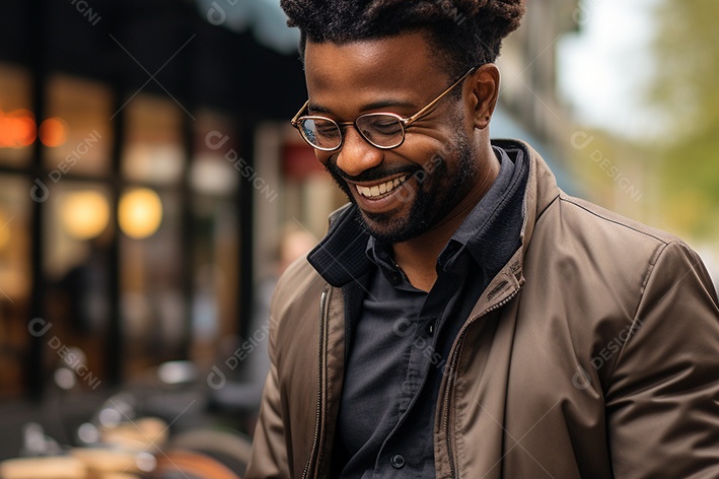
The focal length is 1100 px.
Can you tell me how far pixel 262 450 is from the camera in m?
2.09

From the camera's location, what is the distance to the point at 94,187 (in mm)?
8482

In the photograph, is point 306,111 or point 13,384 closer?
point 306,111

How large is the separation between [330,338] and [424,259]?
8.5 inches

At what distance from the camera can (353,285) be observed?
196 centimetres

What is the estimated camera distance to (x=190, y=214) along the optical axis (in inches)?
396

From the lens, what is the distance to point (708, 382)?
1580 mm

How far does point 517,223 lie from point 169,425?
4.36m

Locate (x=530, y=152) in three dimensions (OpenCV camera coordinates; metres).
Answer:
(0.30, -0.15, 1.93)

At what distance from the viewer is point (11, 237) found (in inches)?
295

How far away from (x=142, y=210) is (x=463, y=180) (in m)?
7.70

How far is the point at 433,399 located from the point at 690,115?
1051 inches

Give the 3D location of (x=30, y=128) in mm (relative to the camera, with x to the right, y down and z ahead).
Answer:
(-2323, -785, 7721)

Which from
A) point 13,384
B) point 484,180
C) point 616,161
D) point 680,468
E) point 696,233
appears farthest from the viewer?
point 696,233

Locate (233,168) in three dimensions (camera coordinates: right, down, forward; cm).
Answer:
(-125, -70, 1090)

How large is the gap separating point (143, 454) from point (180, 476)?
0.37m

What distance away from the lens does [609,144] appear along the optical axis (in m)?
39.6

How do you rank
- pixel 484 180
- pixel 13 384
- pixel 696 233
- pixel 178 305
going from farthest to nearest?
pixel 696 233 → pixel 178 305 → pixel 13 384 → pixel 484 180

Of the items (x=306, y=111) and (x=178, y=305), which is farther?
(x=178, y=305)

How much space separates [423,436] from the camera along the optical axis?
1.76 m

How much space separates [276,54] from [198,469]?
14.0 ft

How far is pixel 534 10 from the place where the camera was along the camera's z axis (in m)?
34.4

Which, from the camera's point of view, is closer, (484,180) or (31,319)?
(484,180)
